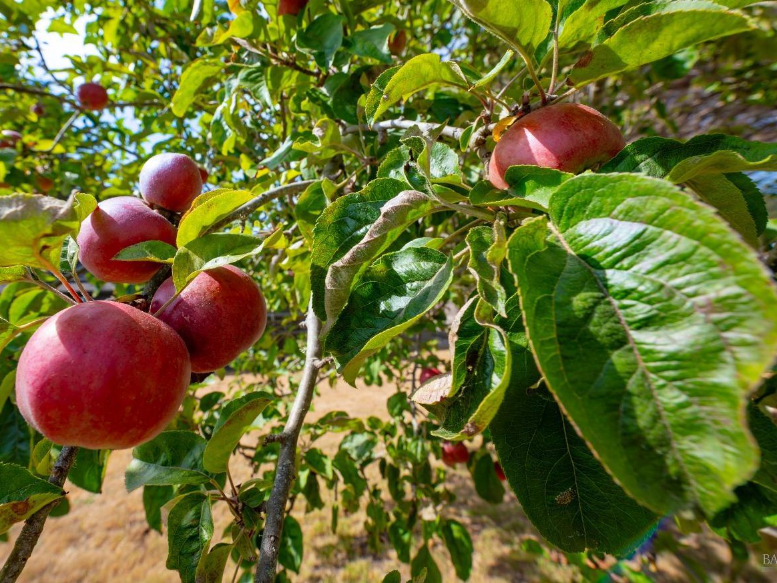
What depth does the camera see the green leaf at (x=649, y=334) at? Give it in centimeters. Maybe 13.0 cm.
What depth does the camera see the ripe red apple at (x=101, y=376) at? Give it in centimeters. Maybe 19.4 cm.
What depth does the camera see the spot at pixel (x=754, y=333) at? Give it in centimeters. Maybe 11.5 cm.
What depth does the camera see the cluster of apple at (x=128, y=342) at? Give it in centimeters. Maybe 20.1 cm.
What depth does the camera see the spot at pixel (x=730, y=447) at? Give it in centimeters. Maybe 11.4 cm.
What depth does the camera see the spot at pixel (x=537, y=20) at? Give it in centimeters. Maybe 19.6 cm.
